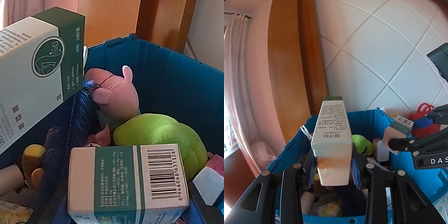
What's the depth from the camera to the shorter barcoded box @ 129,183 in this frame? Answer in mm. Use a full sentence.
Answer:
The shorter barcoded box @ 129,183 lies at roughly 101 millimetres from the camera.
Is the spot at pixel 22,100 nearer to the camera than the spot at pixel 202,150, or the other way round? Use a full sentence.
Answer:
Weighing the spot at pixel 202,150 against the spot at pixel 22,100 for camera distance, the nearer is the spot at pixel 22,100.
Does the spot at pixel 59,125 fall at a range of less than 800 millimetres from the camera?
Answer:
Yes.
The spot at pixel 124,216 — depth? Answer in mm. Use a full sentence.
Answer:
The estimated depth of the spot at pixel 124,216 from the camera is 97 millimetres.
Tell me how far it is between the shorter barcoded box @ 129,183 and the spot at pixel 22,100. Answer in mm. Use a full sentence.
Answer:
Measured in 3D, the distance from the shorter barcoded box @ 129,183 to the spot at pixel 22,100 is 96 millimetres.
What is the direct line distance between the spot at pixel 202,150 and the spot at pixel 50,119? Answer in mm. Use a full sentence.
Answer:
From the spot at pixel 202,150 to the spot at pixel 50,119 it is 315 millimetres.
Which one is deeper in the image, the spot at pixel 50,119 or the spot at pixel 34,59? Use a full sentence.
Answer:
Seen from the camera, of the spot at pixel 34,59 and the spot at pixel 50,119 the further one is the spot at pixel 50,119.
